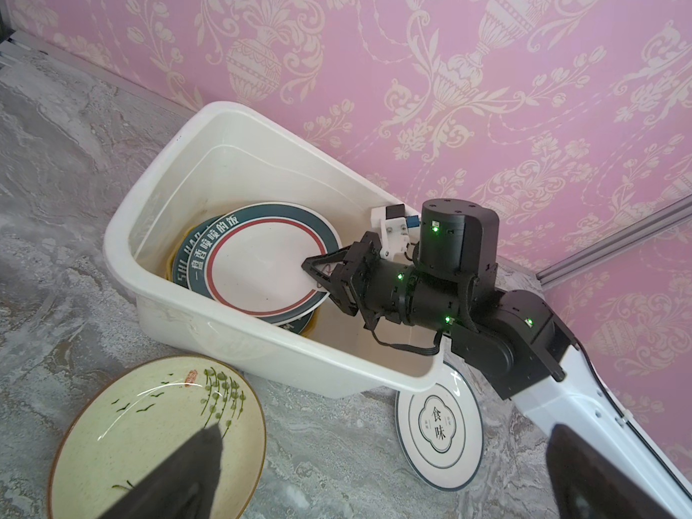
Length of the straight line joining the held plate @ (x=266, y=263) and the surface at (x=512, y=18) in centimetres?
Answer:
46.6
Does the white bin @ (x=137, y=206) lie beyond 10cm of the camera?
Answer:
yes
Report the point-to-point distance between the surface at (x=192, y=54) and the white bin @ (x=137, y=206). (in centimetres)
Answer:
35.7
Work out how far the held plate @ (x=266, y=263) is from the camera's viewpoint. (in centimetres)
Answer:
46.1
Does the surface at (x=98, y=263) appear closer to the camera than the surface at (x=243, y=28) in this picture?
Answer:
yes
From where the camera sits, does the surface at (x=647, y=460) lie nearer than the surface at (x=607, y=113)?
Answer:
yes
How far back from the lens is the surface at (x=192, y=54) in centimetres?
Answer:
53.6
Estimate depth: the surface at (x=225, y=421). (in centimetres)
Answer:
40.9
